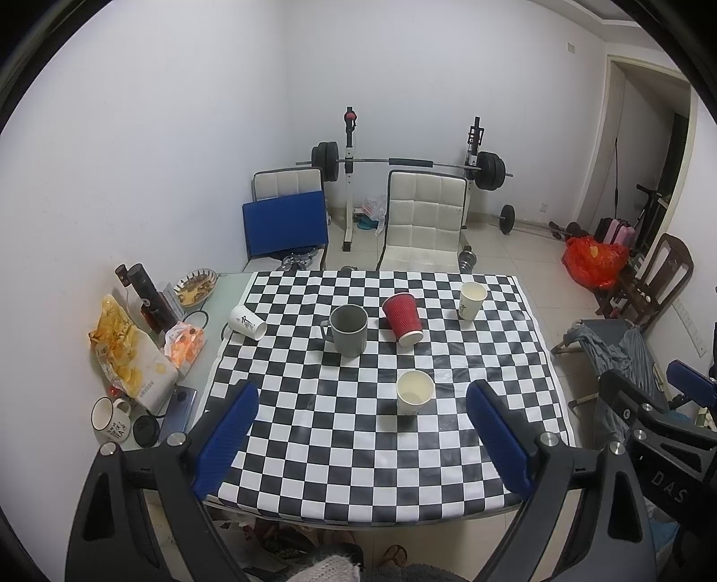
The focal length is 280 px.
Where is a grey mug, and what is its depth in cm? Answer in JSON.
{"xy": [347, 316], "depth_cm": 64.2}
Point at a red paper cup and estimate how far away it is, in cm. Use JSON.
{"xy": [399, 308], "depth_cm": 66.3}
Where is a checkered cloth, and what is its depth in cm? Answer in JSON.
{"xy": [327, 453], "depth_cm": 49.1}
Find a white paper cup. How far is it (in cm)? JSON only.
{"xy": [414, 387], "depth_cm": 51.3}
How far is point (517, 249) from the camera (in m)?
2.261
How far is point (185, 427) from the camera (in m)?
0.504
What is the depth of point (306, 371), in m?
0.628
